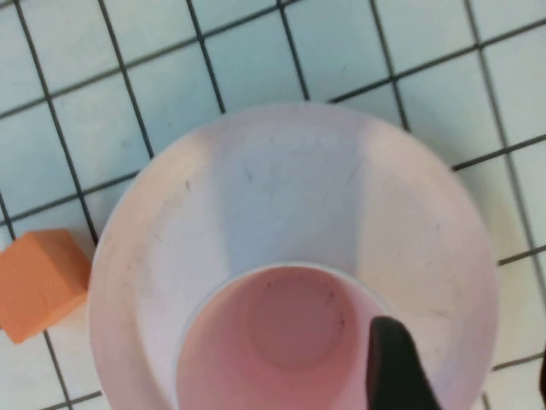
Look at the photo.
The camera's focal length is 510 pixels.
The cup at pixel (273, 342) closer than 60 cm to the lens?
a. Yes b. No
a.
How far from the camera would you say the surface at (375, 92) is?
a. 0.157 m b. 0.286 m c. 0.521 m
b.
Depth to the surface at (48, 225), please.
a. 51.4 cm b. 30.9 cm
b.
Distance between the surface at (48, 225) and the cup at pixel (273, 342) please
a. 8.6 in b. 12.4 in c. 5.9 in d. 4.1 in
c.
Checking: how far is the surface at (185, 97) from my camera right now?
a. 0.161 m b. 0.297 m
b.
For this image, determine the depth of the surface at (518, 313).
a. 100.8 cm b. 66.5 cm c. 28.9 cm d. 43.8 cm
c.
